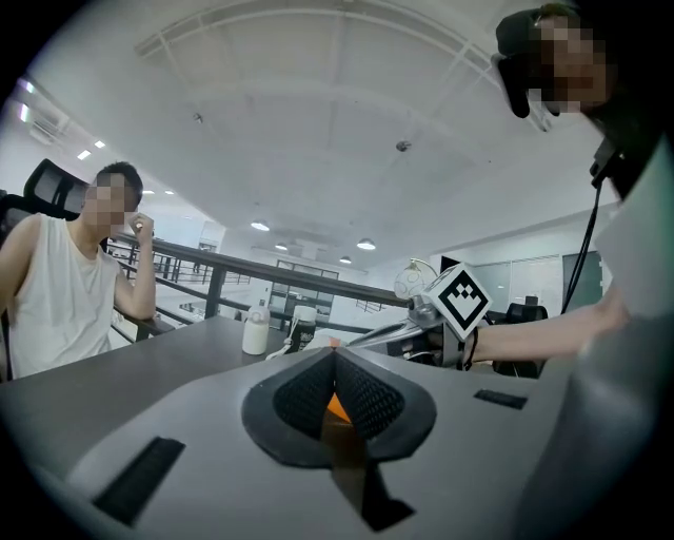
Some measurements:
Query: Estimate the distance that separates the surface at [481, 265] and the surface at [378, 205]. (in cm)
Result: That's roughly 320.9cm.
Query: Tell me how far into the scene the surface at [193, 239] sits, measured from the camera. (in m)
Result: About 3.928m from the camera.
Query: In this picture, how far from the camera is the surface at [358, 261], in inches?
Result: Somewhere near 243.4in.
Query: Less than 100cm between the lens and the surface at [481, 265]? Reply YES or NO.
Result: NO.
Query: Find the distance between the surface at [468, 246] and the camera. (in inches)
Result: Looks like 95.8in.
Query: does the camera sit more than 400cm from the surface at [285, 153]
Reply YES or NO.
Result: NO.
